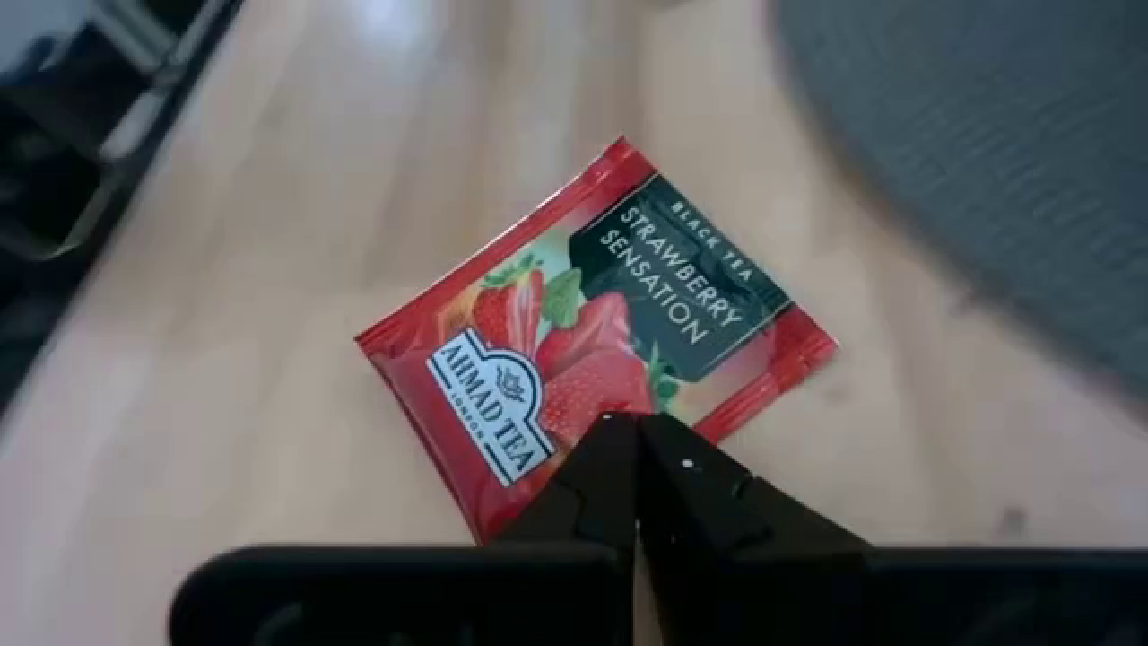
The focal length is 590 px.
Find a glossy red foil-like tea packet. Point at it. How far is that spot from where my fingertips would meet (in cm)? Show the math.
Where the fingertips would meet: at (632, 427), depth ≈ 10.9 cm
Glossy red foil-like tea packet: at (592, 366), depth ≈ 11.3 cm
Forward = object depth − fingertip depth = 11.3 − 10.9 = 0.4 cm
Right of the fingertips ≈ -0.7 cm
Down from the fingertips ≈ -1.1 cm
Straight-line distance = √(forward² + right² + down²) = √(0.4² + (-0.7)² + (-1.1)²) = 1.4 cm
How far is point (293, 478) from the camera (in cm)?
12.8
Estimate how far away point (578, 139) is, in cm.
15.6
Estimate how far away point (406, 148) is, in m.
0.175
